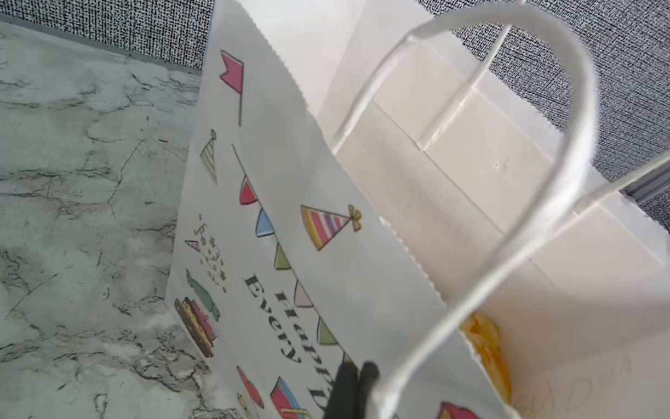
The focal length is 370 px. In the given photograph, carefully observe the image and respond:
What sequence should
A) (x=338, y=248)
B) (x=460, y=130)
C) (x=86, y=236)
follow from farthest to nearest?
1. (x=86, y=236)
2. (x=460, y=130)
3. (x=338, y=248)

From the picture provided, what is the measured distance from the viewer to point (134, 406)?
27.3 centimetres

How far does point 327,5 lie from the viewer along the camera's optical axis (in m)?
0.173

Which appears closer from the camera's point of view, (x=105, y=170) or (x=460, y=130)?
(x=460, y=130)

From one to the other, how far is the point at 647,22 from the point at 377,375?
2.000 ft

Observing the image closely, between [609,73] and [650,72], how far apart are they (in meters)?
0.068

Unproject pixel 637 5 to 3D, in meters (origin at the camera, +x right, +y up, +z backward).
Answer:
(0.393, 0.247, -0.434)

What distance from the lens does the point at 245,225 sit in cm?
16.0

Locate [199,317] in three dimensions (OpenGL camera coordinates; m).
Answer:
(-0.093, -0.068, -0.265)

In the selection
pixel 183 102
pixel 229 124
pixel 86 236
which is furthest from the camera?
pixel 183 102

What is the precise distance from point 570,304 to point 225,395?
0.257 meters

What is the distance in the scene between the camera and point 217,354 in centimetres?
26.6

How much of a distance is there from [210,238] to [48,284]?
177 mm

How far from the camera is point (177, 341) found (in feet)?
0.984

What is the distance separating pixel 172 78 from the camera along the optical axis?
0.424 metres

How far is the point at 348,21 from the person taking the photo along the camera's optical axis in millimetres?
186

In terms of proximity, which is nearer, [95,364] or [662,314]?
[662,314]

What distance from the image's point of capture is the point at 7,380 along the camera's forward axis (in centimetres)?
25.5

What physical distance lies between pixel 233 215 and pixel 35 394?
20.4 centimetres

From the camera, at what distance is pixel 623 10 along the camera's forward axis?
43.8 cm

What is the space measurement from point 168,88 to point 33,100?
0.392ft

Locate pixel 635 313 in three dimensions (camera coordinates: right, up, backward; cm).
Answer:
(18.6, -6.0, -22.4)

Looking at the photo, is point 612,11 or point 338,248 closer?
point 338,248
